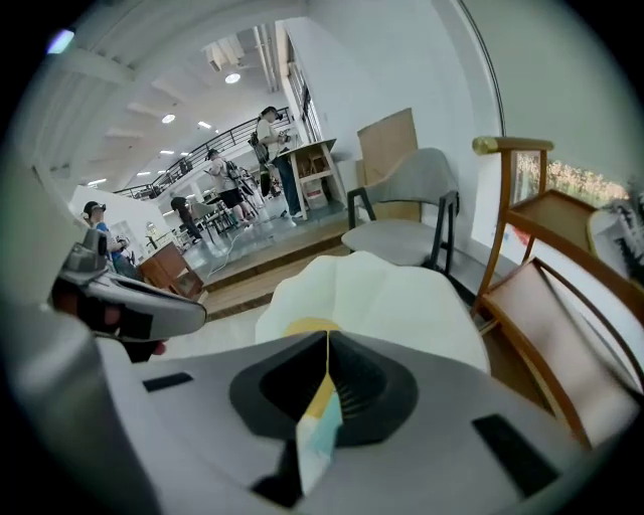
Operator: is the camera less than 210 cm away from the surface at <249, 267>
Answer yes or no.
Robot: yes
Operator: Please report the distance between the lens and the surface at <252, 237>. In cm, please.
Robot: Depth: 180.5 cm.
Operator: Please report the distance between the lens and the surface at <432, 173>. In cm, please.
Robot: Its depth is about 54.5 cm.
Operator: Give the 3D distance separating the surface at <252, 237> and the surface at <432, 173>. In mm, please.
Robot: It comes to 1913 mm.
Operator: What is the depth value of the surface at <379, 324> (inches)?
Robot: Roughly 17.1 in from the viewpoint.
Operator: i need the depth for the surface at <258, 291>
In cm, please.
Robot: 114.7 cm, roughly.
